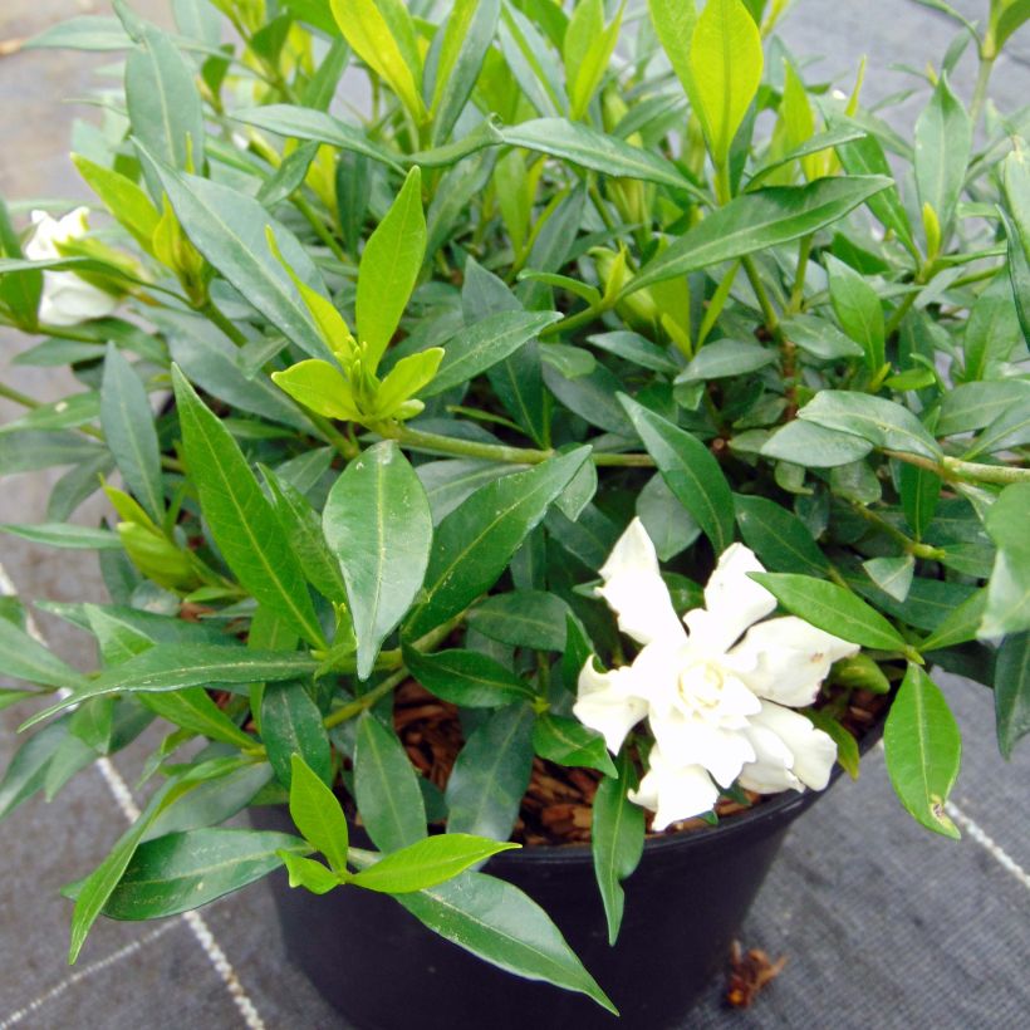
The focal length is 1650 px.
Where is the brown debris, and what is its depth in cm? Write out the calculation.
Pixel: (749, 975)
Edge pixels: (730, 1005), (764, 952)
Size in pixels = √((764 - 730)² + (1005 - 952)²) = 63 px
Real size ≈ 1.9 cm
Depth = focal length · real size / size in pixels = 1650 · 1.9 / 63 = 49.8 cm
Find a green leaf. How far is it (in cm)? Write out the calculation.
Pixel: (243, 516)
Edge pixels: (172, 366), (315, 645)
Size in pixels = √((315 - 172)² + (645 - 366)²) = 314 px
Real size ≈ 5.7 cm
Depth = focal length · real size / size in pixels = 1650 · 5.7 / 314 = 30.0 cm
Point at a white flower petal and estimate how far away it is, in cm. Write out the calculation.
Pixel: (638, 588)
Edge pixels: (623, 533), (653, 639)
Size in pixels = √((653 - 623)² + (639 - 533)²) = 110 px
Real size ≈ 2.1 cm
Depth = focal length · real size / size in pixels = 1650 · 2.1 / 110 = 31.5 cm
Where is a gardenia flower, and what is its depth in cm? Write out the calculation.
Pixel: (709, 685)
Edge pixels: (618, 542), (779, 790)
Size in pixels = √((779 - 618)² + (790 - 542)²) = 296 px
Real size ≈ 5.6 cm
Depth = focal length · real size / size in pixels = 1650 · 5.6 / 296 = 31.2 cm
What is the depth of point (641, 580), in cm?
31.2
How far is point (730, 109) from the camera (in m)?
0.316
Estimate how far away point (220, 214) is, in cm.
30.9
